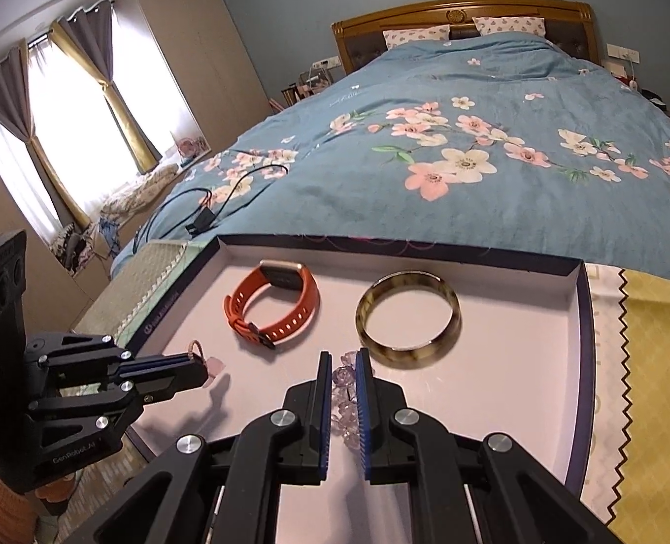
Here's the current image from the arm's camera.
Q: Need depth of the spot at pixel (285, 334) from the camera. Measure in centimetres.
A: 19.1 cm
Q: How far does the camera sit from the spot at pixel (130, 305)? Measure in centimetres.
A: 31.3 cm
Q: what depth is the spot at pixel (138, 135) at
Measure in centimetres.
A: 187.6 cm
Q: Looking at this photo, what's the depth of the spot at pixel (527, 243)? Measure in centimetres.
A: 28.5 cm
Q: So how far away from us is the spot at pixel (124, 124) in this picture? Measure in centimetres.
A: 177.8 cm
